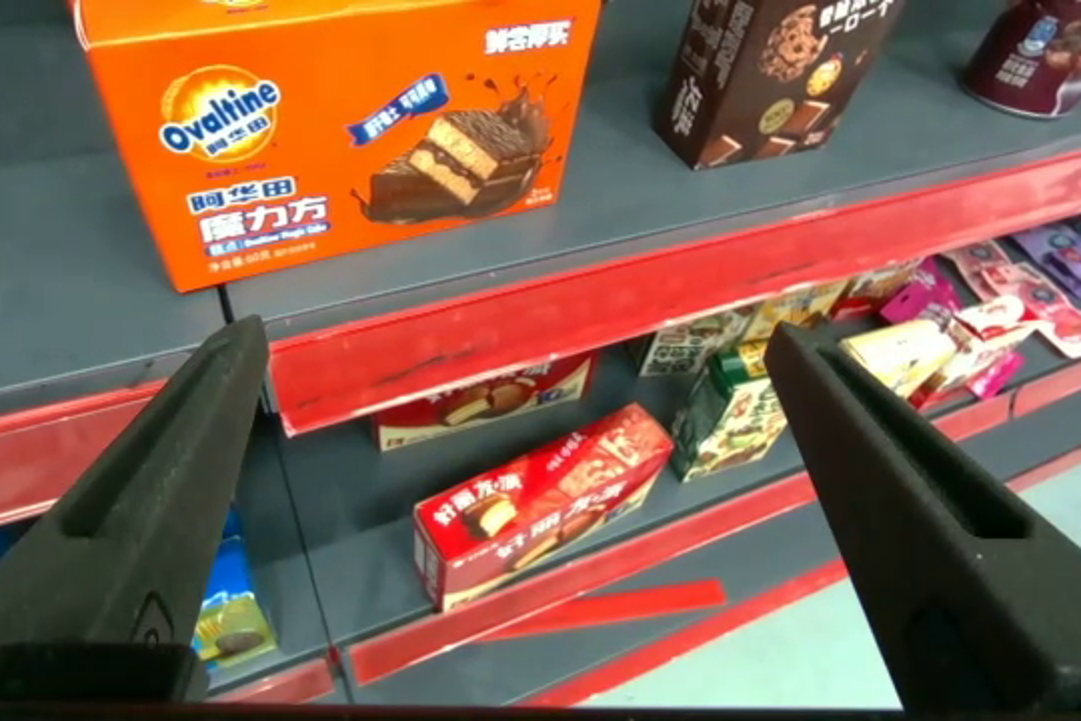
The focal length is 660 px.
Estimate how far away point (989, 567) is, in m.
0.071
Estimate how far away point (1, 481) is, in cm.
22.9
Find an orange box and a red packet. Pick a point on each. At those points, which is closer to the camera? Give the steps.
Orange box: at (339, 127), depth ≈ 23.1 cm
Red packet: at (1075, 333), depth ≈ 73.4 cm
Depths: 23.1 < 73.4
Answer: orange box
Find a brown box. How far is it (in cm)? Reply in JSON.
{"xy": [773, 59], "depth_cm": 29.5}
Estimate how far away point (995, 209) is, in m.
0.373
